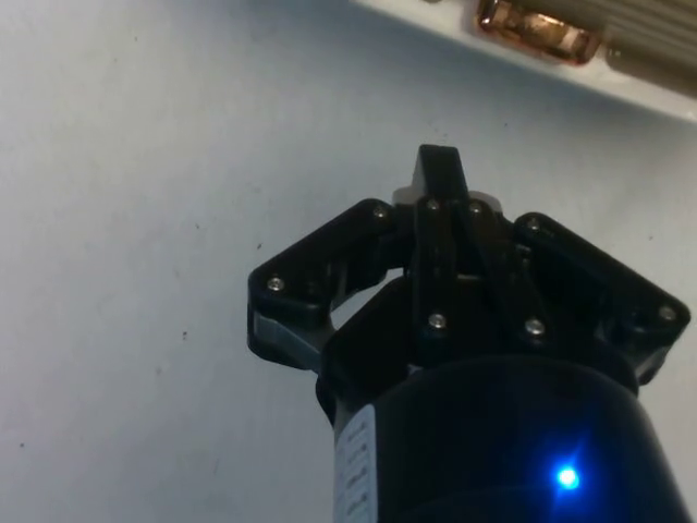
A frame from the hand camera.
Question: Ranking the point at (63, 475) and the point at (205, 52) by distance from the camera, which comes out farther?
Answer: point at (63, 475)

Question: the depth at the point at (350, 110)? Report lengths in millimetres. A rough figure will do. Leave out the unit.
Answer: 382

Question: depth from camera for the point at (481, 23)
Report lengths in millimetres. A rough figure will do. Leave out the unit.
Answer: 233

